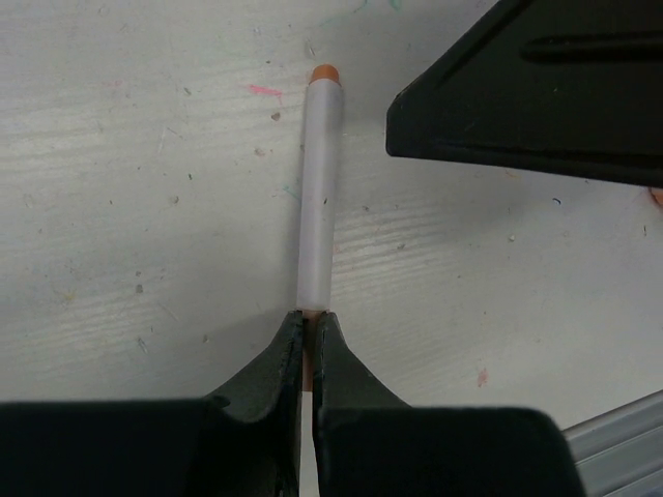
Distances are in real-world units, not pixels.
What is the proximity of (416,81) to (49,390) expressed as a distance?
166mm

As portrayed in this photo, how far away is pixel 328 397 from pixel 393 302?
110 mm

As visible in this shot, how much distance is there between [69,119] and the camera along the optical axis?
13.9 cm

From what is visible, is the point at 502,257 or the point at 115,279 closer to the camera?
the point at 115,279

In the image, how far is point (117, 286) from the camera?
0.495 ft

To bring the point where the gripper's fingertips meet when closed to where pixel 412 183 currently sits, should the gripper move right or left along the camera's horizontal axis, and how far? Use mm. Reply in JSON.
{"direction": "right", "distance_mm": 41}

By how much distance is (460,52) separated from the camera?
0.088 m

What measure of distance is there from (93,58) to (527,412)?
16.7cm

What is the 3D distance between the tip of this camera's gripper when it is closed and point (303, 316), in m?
0.005

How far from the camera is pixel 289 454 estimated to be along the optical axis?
0.211ft

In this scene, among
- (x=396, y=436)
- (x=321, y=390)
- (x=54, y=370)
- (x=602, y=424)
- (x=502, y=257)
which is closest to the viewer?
(x=396, y=436)

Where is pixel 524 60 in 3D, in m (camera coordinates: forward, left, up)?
(0.083, -0.039, 0.040)

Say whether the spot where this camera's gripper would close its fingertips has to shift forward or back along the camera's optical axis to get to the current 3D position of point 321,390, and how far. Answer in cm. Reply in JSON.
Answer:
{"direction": "back", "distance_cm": 6.8}

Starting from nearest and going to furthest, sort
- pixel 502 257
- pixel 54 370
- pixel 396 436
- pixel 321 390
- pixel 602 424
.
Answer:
pixel 396 436, pixel 321 390, pixel 54 370, pixel 502 257, pixel 602 424

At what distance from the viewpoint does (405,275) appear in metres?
0.182

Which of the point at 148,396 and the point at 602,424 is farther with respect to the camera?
the point at 602,424

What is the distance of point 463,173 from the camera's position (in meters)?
0.183

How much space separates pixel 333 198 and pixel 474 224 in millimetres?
74

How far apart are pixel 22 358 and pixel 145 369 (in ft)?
0.138

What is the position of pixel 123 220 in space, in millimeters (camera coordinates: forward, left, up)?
(148, 79, 12)

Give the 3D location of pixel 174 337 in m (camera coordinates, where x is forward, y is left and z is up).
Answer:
(0.159, 0.065, -0.034)

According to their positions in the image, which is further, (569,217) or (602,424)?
(602,424)

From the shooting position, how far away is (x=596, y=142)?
0.268ft

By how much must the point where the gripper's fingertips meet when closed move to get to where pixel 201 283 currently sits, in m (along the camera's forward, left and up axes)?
(0.011, 0.046, 0.012)

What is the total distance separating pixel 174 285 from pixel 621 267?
224mm

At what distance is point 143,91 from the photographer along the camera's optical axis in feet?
0.473

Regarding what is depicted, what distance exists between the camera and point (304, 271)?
0.150 m
